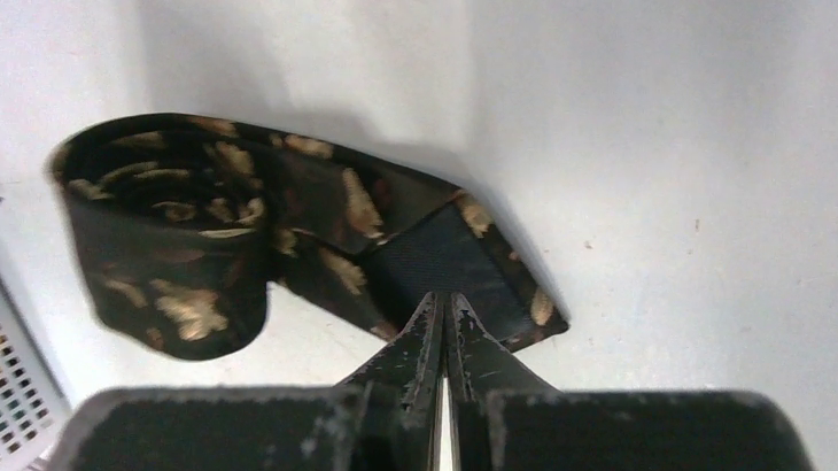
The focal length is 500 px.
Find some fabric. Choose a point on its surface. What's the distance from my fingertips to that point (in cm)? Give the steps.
Where the fingertips would meet: at (442, 304), depth ≈ 14.9 cm
Fabric: at (219, 206), depth ≈ 20.5 cm
Ahead = object depth - fingertip depth = 20.5 - 14.9 = 5.6 cm
Right of the fingertips ≈ -9.3 cm
Down from the fingertips ≈ -3.4 cm
Distance = √(ahead² + right² + down²) = √(5.6² + (-9.3)² + (-3.4)²) = 11.4 cm
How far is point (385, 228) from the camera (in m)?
0.17
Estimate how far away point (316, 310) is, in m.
0.23
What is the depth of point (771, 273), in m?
0.13
